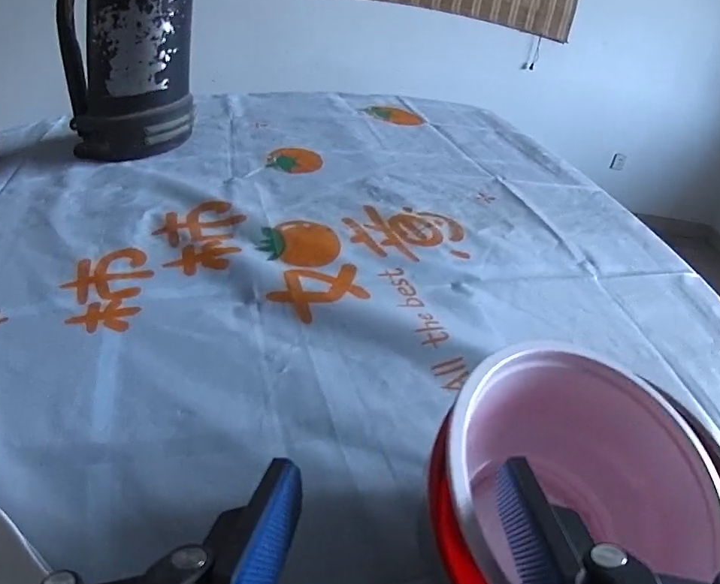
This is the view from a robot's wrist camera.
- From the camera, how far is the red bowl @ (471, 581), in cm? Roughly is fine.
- Somewhere near 9 centimetres.
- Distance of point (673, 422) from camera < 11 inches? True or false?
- true
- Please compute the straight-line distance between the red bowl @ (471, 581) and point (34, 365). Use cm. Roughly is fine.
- 23 centimetres or so.
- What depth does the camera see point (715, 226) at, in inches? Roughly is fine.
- Its depth is about 102 inches.
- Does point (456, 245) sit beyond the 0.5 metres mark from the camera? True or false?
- false
